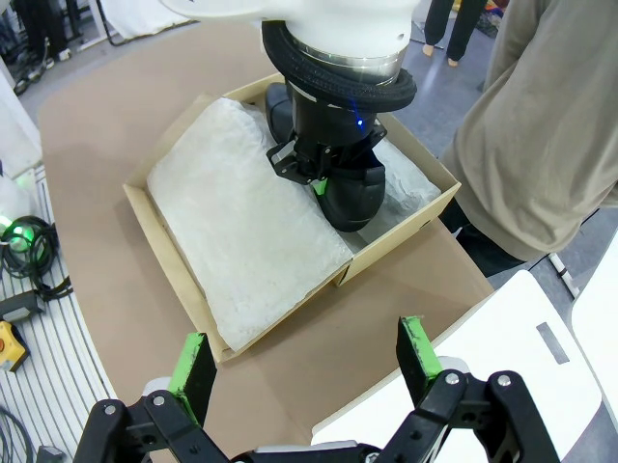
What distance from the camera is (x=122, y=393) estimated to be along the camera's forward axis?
423 millimetres

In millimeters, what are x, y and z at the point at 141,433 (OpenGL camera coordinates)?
(-50, -58, -84)

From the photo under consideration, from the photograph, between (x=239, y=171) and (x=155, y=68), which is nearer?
(x=239, y=171)

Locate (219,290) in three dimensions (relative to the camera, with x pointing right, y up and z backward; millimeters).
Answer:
(-127, -74, -482)

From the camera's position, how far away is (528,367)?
0.39 metres

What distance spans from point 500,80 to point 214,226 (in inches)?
21.79

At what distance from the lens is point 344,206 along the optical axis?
1.286 ft

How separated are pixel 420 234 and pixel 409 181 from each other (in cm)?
10.2

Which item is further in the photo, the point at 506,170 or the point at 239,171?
the point at 506,170

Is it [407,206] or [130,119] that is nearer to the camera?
[407,206]

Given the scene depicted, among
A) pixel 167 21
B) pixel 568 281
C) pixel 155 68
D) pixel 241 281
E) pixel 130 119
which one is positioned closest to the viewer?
pixel 241 281

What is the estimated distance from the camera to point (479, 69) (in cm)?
232.6

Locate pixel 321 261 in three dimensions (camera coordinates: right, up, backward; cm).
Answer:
(1.4, -2.8, -41.6)

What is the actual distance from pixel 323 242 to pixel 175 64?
61.1 cm

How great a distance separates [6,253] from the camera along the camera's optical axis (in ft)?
1.84

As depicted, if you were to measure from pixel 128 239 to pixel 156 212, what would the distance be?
2.59 inches

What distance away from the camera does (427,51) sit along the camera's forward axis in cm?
230.5

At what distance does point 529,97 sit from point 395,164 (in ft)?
0.85

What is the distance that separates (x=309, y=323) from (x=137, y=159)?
0.43 meters

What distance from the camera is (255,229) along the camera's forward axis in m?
0.46

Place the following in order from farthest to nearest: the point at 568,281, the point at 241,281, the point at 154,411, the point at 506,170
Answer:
the point at 568,281 → the point at 506,170 → the point at 241,281 → the point at 154,411

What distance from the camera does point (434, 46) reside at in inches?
91.29

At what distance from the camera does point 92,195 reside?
0.55m
